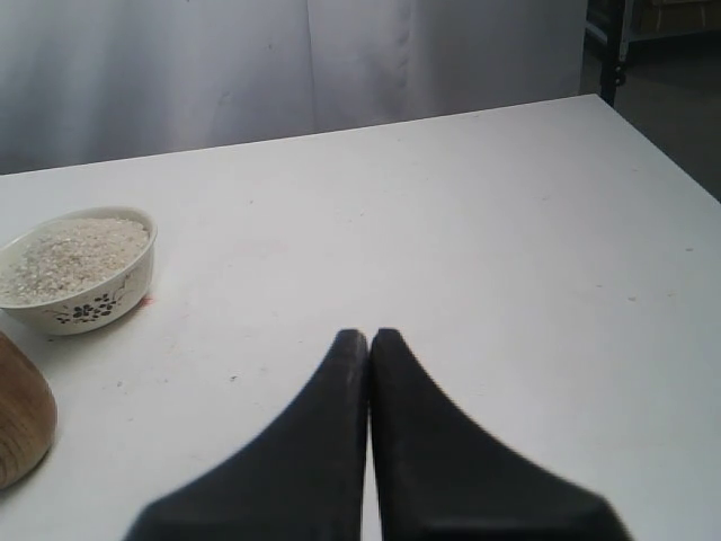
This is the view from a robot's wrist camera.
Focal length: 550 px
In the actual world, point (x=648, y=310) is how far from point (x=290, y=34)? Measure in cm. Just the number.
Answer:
61.5
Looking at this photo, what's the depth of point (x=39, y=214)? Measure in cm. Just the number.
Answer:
59.9
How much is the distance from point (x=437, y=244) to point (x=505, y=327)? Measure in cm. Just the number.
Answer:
11.1
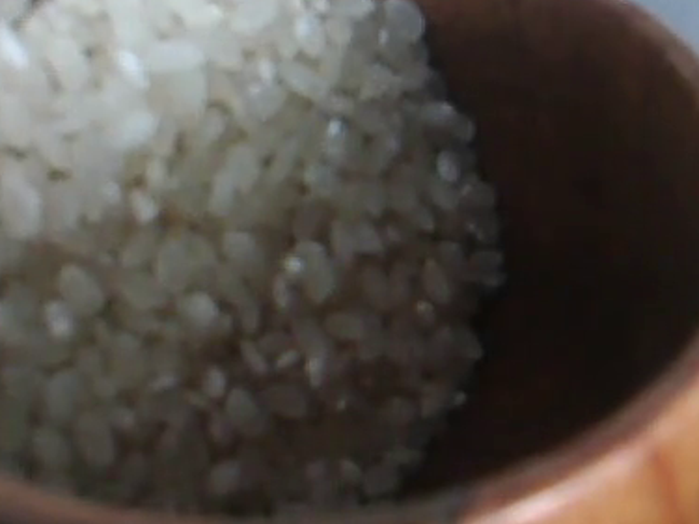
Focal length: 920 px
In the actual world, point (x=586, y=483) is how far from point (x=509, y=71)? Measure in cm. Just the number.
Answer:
5.4
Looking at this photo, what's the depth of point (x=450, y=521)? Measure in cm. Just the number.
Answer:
5.3
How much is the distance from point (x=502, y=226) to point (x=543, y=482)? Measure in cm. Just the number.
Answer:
5.4
